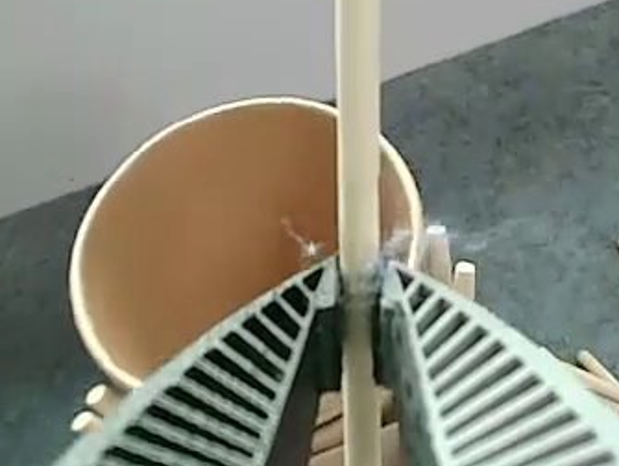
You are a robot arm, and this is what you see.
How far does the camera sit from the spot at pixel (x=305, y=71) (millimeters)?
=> It's roughly 439 millimetres from the lens.
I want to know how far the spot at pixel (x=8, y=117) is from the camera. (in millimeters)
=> Somewhere near 408 millimetres.
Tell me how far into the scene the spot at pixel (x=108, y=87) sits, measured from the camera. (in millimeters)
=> 412 millimetres.
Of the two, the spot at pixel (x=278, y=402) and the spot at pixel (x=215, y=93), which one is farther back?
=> the spot at pixel (x=215, y=93)
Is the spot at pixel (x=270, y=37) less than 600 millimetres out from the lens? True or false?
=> True
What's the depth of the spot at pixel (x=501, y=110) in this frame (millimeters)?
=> About 404 millimetres.
